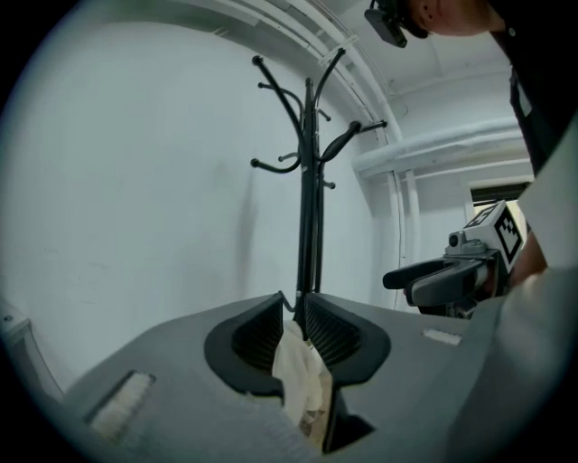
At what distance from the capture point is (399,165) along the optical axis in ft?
3.67

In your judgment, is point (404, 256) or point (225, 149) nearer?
point (225, 149)

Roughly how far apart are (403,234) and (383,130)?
1.32 m

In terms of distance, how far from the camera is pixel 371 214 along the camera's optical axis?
1.57 m

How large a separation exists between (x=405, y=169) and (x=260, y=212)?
5.088 feet

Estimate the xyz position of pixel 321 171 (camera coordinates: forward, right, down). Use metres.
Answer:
(0.277, 0.068, -0.124)

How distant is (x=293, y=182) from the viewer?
30.55 inches

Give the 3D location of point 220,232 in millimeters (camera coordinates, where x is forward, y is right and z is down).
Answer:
(516, -282, 19)

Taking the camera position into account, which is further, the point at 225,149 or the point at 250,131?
the point at 250,131

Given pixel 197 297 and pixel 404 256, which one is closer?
pixel 197 297

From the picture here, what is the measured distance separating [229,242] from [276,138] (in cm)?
65.0

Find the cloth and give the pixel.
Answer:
(302, 379)

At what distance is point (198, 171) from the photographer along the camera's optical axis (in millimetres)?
466

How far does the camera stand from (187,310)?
1.318ft

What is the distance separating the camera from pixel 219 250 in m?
0.51

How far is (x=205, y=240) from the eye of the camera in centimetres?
47.7

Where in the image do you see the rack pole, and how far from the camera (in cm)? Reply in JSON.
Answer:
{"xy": [310, 181], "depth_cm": 26.8}

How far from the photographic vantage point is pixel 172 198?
0.41m

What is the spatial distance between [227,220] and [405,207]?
5.239ft
